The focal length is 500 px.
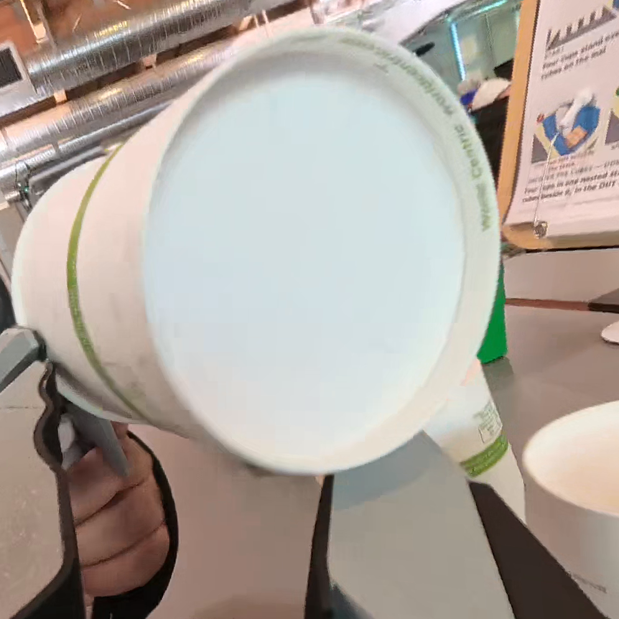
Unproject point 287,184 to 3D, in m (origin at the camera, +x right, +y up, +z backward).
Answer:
(-0.005, 0.018, -0.084)

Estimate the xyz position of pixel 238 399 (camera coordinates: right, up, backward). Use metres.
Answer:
(-0.011, -0.014, -0.077)

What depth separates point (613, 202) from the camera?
1.360ft

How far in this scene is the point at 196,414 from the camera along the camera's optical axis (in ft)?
0.23

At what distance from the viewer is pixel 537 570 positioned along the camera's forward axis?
0.08 meters

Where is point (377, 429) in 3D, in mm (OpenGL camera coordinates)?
(11, -22, -89)

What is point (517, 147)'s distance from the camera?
0.51 m

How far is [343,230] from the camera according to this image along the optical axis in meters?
0.09

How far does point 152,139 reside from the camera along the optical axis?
7.8 cm

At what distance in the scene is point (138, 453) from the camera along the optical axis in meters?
0.21

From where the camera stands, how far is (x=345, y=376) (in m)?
0.09

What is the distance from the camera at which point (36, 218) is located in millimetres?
132
